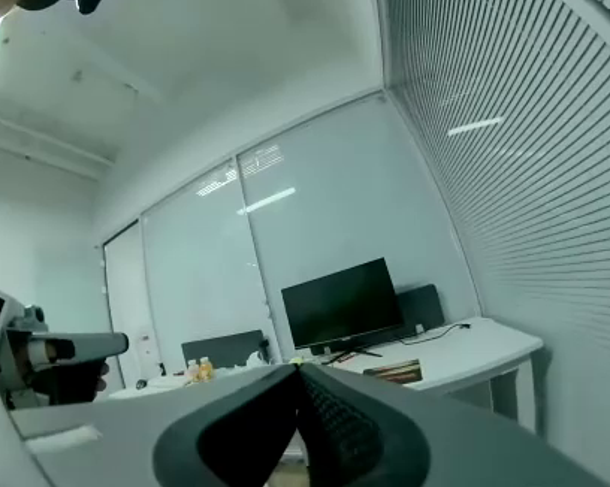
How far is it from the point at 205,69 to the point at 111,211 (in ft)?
6.197

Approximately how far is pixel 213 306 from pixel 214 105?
1.713 metres

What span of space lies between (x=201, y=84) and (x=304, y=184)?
1632 millimetres

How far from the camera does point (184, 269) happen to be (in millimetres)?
1675

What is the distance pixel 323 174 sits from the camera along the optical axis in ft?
4.582

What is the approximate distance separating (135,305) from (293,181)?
1957mm

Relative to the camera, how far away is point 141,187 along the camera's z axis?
2.002 metres

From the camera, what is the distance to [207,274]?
158.8cm

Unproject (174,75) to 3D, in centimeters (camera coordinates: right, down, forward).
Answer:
(-131.2, -172.2, 182.8)

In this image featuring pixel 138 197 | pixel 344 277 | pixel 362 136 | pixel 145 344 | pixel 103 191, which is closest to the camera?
pixel 344 277

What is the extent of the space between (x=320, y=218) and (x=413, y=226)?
0.538m

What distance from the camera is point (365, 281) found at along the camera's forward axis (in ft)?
3.522

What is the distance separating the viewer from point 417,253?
115.7 cm

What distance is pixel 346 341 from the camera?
1167mm

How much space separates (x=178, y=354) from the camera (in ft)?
5.248

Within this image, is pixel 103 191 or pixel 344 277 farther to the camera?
pixel 103 191

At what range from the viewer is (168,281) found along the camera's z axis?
5.670 feet

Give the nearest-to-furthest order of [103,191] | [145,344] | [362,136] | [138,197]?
[362,136] → [145,344] → [138,197] → [103,191]

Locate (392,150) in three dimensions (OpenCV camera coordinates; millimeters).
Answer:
(525, -569, 1274)

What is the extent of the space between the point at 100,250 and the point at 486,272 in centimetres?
358.9

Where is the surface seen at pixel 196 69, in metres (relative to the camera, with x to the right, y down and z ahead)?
(-1.089, -1.783, 1.873)

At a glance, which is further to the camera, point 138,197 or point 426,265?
point 138,197

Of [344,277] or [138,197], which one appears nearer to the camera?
[344,277]
